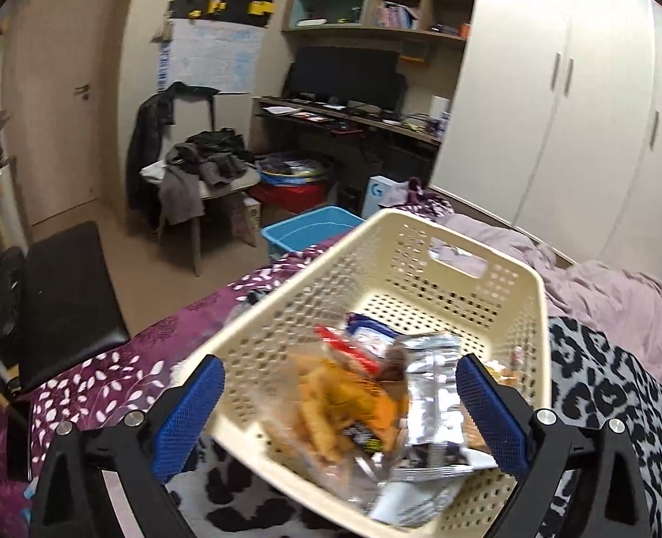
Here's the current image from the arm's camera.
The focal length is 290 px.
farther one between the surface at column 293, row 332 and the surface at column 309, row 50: surface at column 309, row 50
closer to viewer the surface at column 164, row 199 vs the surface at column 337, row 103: surface at column 164, row 199
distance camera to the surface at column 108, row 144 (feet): 4.7
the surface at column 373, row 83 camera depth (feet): 4.7
